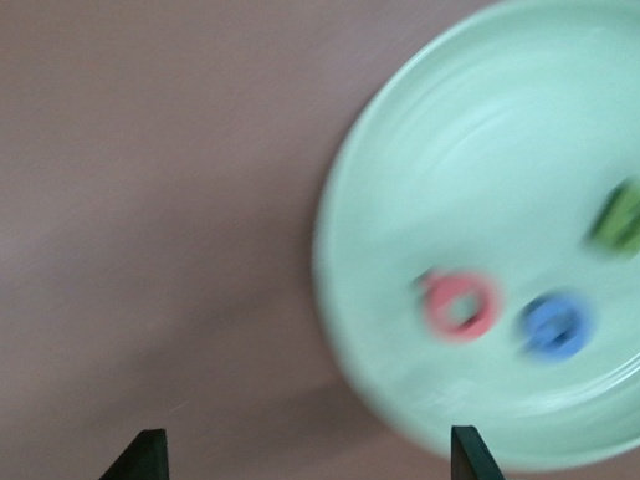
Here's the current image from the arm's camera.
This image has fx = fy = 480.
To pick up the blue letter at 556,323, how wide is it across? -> approx. 1.3 inches
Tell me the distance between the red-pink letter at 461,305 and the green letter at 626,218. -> approx. 3.3 inches
